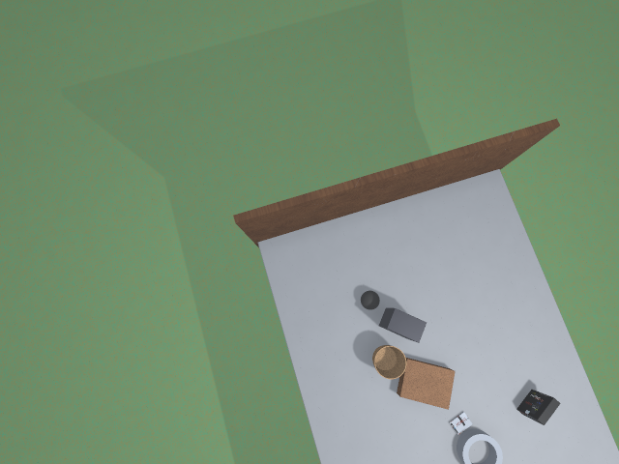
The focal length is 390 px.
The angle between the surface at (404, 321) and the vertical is 90 degrees.
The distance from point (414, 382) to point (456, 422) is 17.5 centimetres.
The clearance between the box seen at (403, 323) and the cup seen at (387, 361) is 3.5 centimetres.
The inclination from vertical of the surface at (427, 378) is 90 degrees.
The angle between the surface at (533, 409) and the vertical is 0 degrees.
